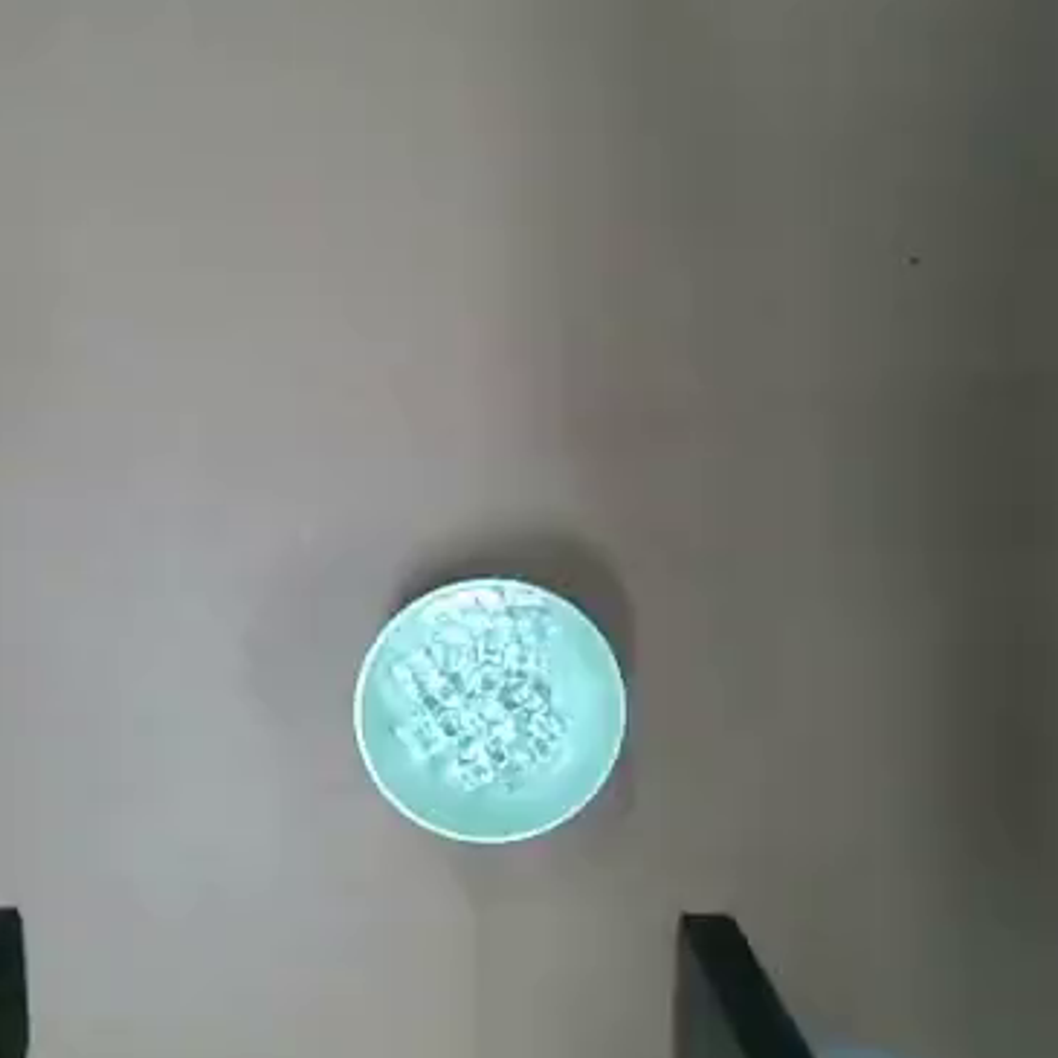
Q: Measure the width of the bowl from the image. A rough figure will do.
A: Around 14 cm
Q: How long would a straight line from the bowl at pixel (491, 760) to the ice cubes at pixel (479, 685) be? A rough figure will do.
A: Around 4 cm
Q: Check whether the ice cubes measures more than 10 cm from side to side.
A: No
